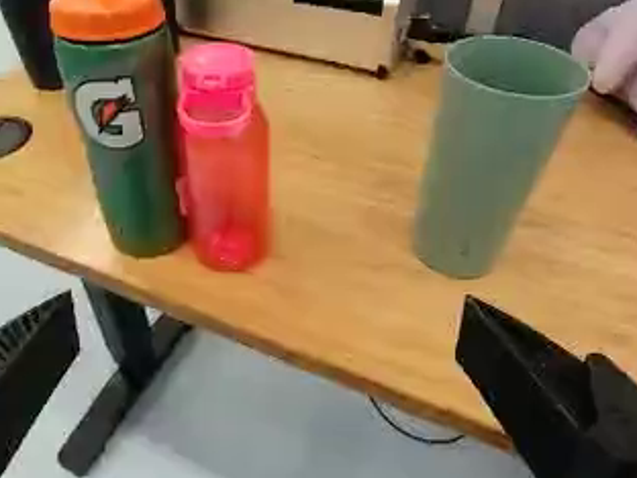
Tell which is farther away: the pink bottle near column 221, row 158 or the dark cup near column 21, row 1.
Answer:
the dark cup
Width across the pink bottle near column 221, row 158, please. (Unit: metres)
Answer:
0.059 metres
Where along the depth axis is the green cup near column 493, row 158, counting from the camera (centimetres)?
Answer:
30.0 centimetres
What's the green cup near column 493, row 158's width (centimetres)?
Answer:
7.3 centimetres
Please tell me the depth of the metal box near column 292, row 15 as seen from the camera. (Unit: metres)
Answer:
0.626 metres
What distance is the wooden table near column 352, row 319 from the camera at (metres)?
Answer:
0.344 metres
